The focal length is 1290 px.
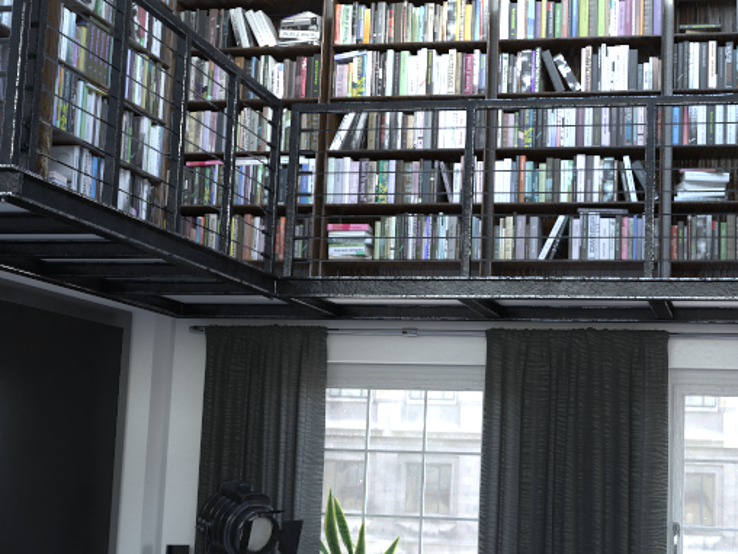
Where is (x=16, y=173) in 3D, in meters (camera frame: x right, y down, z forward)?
(-1.05, -0.31, 3.99)

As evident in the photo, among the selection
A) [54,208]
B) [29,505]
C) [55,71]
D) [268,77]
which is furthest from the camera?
[268,77]

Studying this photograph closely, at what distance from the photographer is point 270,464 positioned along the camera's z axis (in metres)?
6.81

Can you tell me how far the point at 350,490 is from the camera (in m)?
6.96

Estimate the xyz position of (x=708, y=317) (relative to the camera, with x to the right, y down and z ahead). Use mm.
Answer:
(1707, 204, 6353)

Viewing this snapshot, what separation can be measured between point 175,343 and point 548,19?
268cm

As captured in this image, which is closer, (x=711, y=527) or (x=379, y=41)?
(x=711, y=527)

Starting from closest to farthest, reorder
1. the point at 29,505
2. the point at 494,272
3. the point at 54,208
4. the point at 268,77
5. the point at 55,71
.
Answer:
the point at 54,208, the point at 55,71, the point at 29,505, the point at 494,272, the point at 268,77

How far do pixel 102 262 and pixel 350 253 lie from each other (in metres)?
1.44

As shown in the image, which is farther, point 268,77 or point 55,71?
point 268,77

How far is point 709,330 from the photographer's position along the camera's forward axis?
639 cm

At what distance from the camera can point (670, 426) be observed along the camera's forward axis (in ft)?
21.3

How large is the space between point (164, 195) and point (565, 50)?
2274 mm

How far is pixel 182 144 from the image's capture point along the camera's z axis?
5123mm

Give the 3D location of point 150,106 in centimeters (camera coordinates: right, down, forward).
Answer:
(-103, -81, 629)

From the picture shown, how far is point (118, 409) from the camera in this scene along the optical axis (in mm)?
6846

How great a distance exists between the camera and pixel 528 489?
6418 mm

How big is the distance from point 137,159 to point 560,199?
6.77ft

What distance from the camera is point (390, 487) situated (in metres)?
6.90

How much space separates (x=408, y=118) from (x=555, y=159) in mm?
811

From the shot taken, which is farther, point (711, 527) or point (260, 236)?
point (260, 236)

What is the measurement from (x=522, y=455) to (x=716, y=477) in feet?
3.30

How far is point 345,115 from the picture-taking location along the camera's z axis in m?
7.12
